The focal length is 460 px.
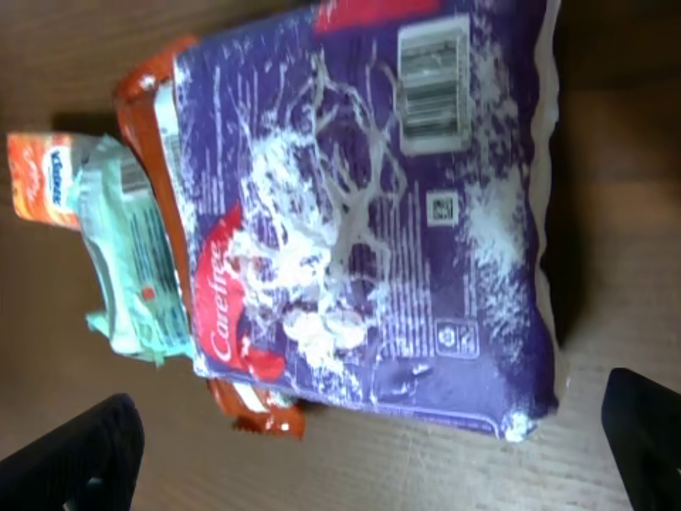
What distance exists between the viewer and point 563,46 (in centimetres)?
14.4

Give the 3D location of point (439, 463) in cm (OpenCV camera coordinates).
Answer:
(4.0, 8.5, 18.6)

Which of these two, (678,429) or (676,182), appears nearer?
(678,429)

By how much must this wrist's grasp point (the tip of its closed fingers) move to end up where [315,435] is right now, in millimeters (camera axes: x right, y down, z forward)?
(-15, 50, 123)

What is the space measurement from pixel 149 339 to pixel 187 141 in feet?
0.349

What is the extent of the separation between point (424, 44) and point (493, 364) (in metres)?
0.080

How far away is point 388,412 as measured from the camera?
132 mm

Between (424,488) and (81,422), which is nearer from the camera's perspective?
(81,422)

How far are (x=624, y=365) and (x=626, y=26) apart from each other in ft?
0.348

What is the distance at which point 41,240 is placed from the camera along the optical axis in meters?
0.325

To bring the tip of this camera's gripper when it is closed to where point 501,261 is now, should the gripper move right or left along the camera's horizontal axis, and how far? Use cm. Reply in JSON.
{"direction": "right", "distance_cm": 3.5}

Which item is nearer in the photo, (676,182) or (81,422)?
(81,422)

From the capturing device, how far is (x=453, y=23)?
10.8cm

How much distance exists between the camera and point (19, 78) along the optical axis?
315mm

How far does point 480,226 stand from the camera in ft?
0.359

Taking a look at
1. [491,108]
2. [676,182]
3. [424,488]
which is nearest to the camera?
[491,108]

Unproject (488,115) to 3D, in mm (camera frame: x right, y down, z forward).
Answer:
(35, -33, 107)

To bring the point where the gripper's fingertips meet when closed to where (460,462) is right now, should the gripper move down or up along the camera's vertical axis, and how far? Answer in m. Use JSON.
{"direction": "down", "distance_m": 0.048}

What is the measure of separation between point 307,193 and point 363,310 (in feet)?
0.117

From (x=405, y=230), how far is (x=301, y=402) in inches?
4.64

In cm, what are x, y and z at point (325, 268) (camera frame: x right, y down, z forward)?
(-0.4, 0.4, 13.0)

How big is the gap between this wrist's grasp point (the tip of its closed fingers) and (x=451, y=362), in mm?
34

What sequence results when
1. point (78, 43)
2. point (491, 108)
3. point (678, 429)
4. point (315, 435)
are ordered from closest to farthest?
1. point (678, 429)
2. point (491, 108)
3. point (315, 435)
4. point (78, 43)

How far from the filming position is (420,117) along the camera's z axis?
11.2 centimetres

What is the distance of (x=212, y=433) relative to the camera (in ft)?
0.842

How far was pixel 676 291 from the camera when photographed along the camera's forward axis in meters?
0.136

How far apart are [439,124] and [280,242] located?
2.22 inches
